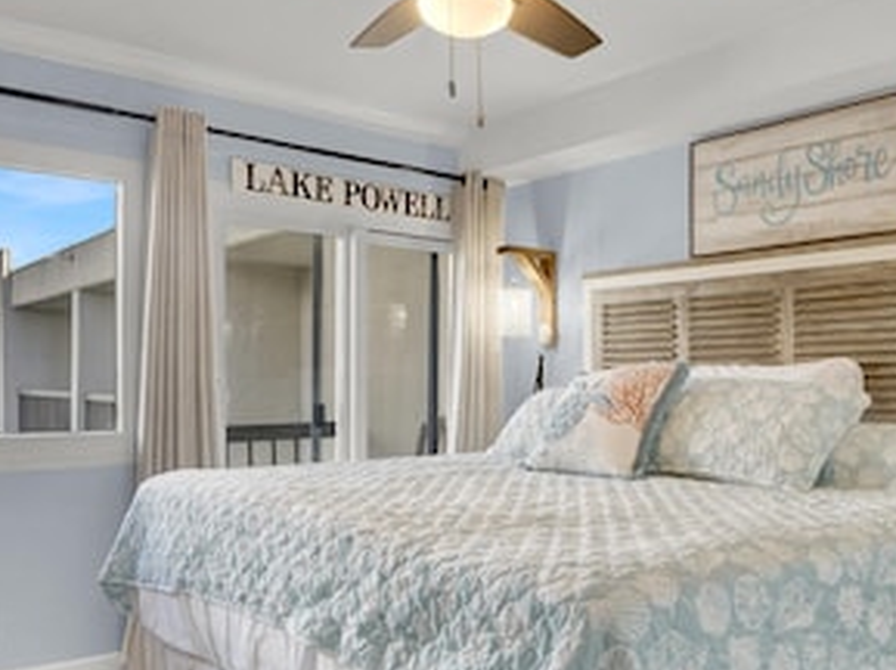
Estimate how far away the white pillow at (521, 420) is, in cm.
341.4
